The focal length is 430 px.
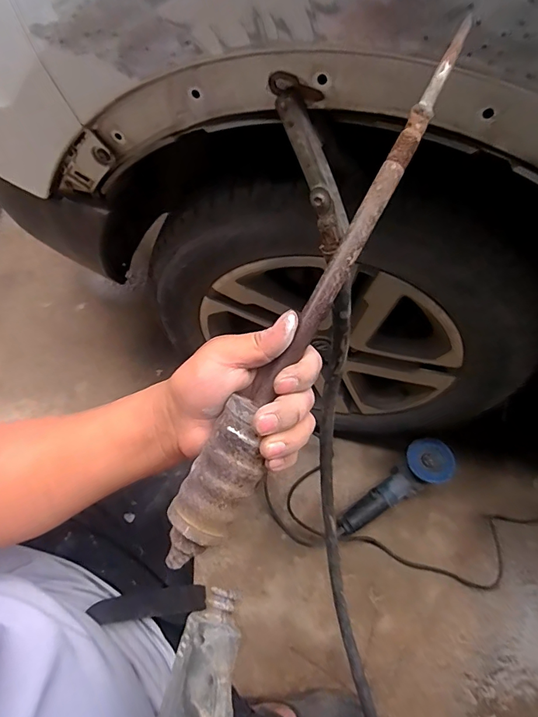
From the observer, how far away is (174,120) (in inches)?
19.01

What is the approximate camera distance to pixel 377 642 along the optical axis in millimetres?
948

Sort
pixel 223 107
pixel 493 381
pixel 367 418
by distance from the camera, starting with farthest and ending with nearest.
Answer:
pixel 367 418
pixel 493 381
pixel 223 107

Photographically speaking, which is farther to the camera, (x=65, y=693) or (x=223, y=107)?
(x=223, y=107)

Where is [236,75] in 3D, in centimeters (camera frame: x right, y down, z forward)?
(-3.1, -26.6, 41.3)

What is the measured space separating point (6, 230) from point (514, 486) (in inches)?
66.72

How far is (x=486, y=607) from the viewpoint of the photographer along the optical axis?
3.331 feet

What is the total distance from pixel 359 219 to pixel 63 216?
0.54 metres

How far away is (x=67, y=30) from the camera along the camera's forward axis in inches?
16.30

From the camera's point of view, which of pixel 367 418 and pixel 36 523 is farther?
pixel 367 418

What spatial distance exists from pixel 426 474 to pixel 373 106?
807 mm

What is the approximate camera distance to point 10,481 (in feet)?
1.10

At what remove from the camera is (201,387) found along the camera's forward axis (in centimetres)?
30.8

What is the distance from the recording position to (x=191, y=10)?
14.54 inches

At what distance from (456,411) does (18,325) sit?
119.4 cm

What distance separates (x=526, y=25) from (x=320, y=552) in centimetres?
97.2

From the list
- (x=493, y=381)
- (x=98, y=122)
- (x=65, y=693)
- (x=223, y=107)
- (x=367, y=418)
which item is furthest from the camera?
(x=367, y=418)

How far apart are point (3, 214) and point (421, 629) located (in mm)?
1700

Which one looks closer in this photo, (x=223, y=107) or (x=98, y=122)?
(x=223, y=107)

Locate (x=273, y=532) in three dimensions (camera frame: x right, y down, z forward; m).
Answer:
(0.010, 0.411, 1.018)

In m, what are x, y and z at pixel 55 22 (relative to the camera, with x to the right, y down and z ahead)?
(-0.203, -0.320, 0.412)

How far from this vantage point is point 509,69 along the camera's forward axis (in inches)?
13.65

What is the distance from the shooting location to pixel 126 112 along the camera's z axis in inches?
19.40
